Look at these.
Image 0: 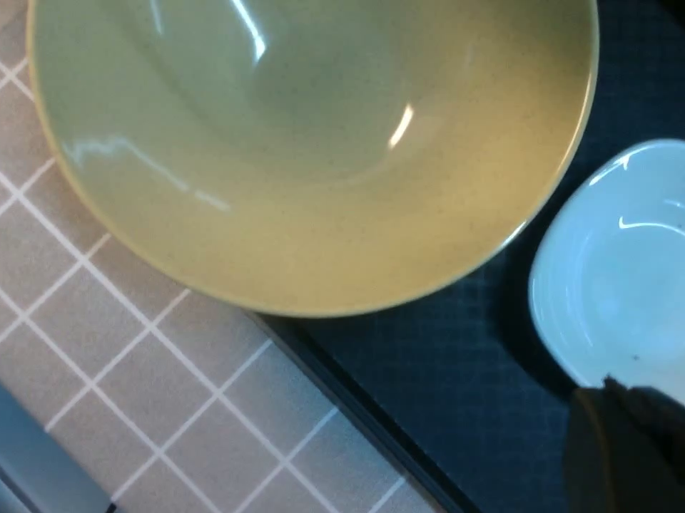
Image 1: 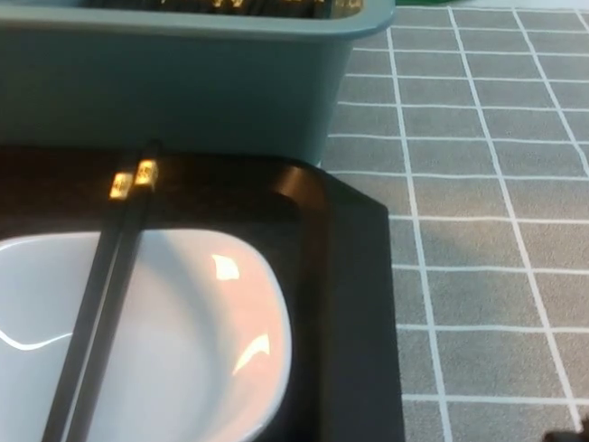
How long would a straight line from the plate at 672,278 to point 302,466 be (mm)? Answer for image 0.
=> 207mm
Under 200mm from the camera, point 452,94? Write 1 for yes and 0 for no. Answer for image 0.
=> 0
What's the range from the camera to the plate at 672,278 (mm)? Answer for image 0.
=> 316mm
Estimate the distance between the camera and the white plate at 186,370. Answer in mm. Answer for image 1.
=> 300mm
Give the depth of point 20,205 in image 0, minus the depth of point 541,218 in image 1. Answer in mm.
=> -59mm
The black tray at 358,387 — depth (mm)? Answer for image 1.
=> 265mm
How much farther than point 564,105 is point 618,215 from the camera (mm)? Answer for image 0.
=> 60mm
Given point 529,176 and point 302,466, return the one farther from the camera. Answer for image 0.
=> point 302,466
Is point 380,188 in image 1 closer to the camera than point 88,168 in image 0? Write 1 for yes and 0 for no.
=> 0
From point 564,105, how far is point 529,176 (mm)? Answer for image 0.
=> 30mm
